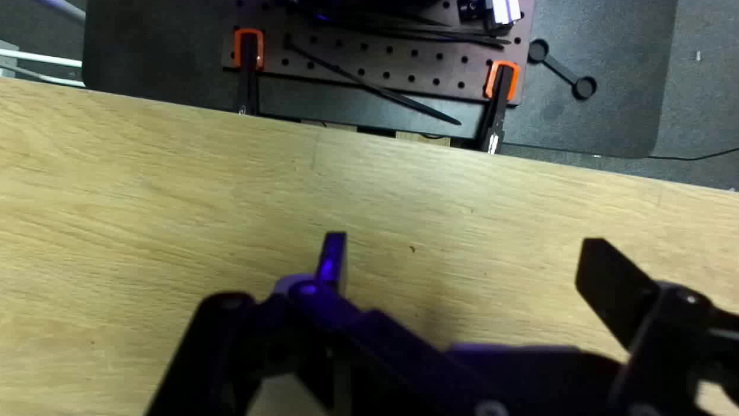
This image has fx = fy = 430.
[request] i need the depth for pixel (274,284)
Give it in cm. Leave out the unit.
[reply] 28.7
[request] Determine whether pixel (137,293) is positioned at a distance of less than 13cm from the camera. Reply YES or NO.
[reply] NO.
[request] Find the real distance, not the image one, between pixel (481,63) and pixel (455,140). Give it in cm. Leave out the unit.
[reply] 8.1
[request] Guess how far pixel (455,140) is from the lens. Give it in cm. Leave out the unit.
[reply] 46.0
